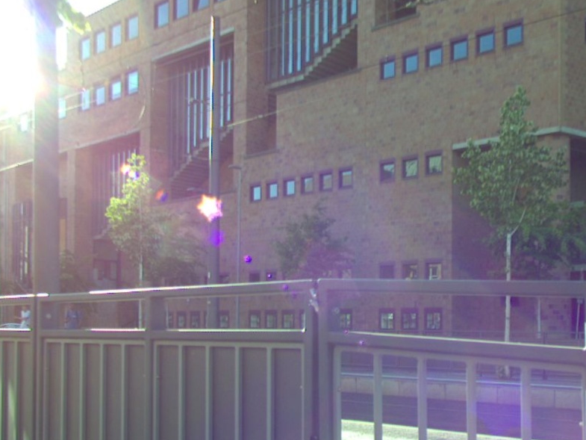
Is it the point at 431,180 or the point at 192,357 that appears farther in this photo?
the point at 431,180

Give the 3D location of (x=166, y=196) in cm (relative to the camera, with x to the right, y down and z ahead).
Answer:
(-764, -133, 4606)

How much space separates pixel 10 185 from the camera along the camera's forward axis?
57400mm

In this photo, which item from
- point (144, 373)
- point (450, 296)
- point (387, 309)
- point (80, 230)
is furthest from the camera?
point (80, 230)

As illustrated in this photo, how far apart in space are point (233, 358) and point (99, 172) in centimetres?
3351

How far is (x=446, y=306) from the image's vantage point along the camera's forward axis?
3012 centimetres

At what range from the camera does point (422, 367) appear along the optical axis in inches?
647

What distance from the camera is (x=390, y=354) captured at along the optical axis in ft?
56.0

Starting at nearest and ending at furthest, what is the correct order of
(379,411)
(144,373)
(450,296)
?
1. (379,411)
2. (144,373)
3. (450,296)

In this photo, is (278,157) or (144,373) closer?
(144,373)

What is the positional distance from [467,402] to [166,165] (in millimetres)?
36121

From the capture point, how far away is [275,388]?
15.5 m

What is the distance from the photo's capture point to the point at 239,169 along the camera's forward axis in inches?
1565

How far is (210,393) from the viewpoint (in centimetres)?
1469

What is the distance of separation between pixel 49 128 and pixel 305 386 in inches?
484

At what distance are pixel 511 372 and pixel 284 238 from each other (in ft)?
75.9

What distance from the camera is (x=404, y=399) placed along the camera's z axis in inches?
520

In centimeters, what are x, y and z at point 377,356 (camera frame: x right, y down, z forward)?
(200, 313, 1728)

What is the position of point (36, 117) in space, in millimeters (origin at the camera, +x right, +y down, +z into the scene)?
(-1074, -409, 3242)

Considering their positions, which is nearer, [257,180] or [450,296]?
[450,296]

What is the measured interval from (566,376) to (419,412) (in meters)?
4.55

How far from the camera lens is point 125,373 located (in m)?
19.2

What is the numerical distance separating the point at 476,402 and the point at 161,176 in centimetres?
3578
